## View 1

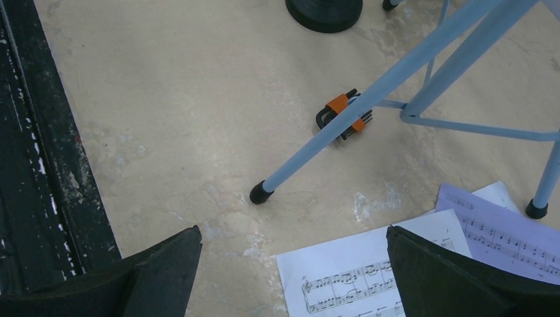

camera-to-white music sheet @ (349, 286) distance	0.325 meters
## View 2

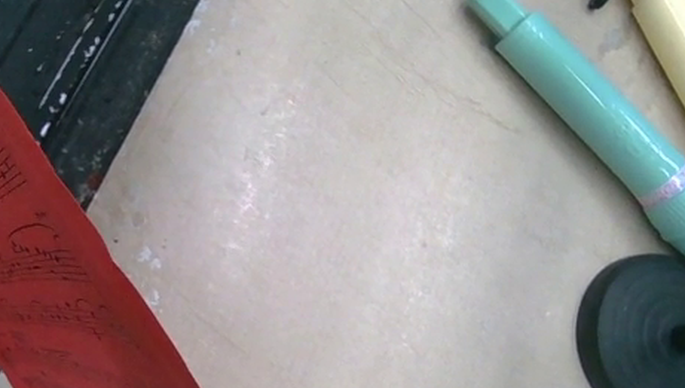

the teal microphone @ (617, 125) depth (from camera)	0.429 meters
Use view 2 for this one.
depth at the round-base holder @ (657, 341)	0.413 meters
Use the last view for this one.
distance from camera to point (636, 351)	0.408 meters
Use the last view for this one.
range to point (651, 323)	0.416 meters
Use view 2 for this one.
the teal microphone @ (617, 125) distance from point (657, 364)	0.147 meters
